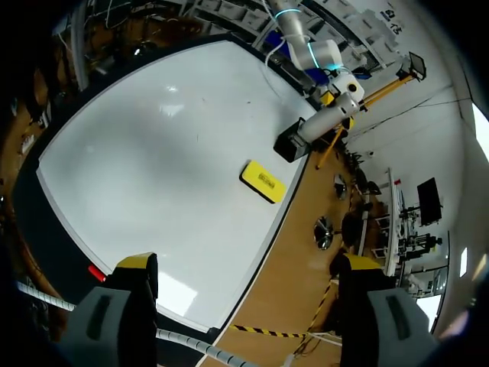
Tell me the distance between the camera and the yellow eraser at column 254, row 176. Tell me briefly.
Looks like 35.5 cm.
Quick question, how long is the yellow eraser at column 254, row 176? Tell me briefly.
Somewhere around 11.2 cm.
